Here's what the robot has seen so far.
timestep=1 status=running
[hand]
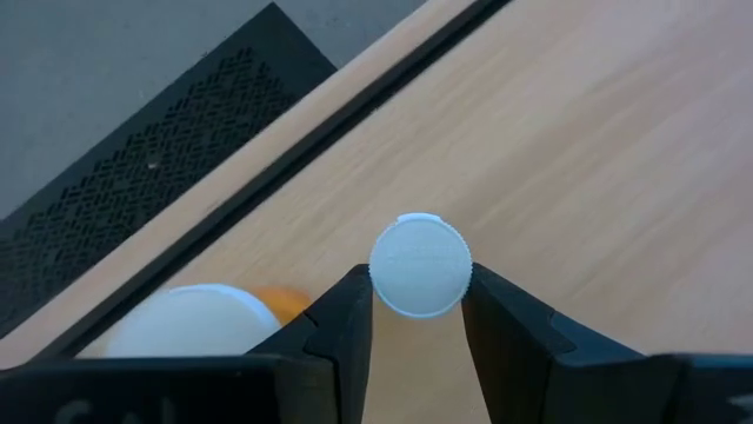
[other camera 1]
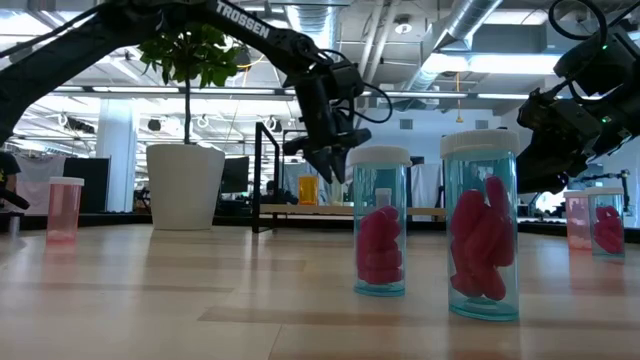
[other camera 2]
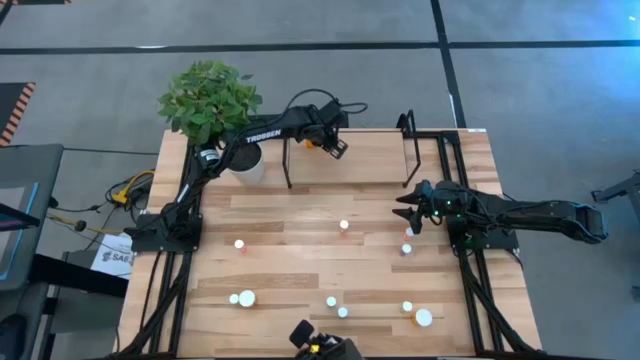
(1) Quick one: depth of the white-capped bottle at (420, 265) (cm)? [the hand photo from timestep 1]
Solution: approximately 9.4 centimeters
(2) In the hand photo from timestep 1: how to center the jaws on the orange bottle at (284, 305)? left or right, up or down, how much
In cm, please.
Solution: left 4.4 centimeters; down 1.9 centimeters
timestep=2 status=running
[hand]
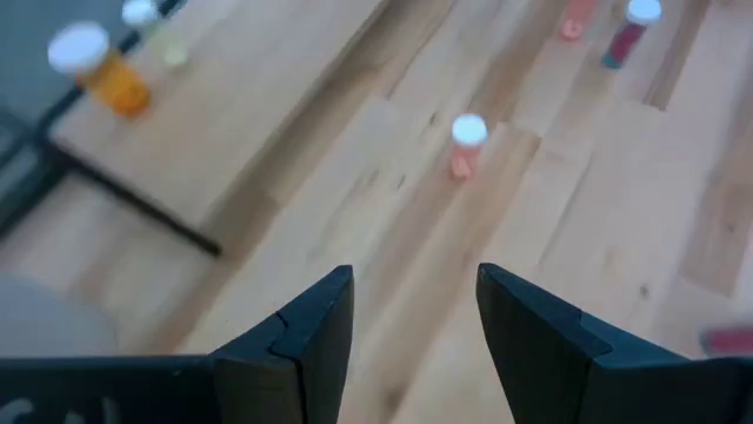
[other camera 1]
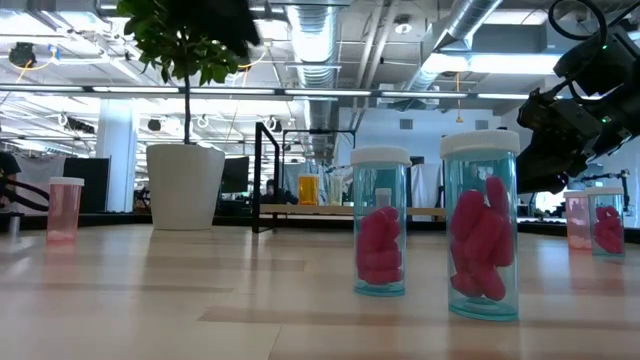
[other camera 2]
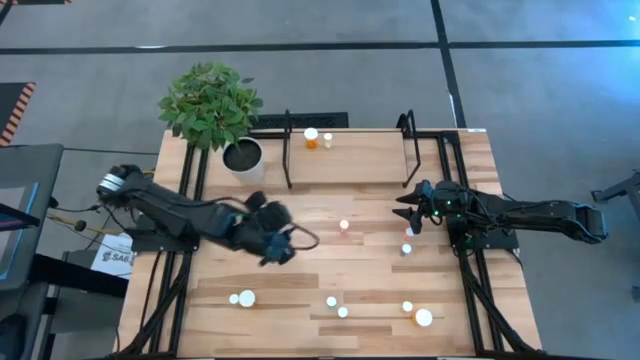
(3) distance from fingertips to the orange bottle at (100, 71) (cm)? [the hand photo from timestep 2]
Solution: approximately 34.9 centimeters
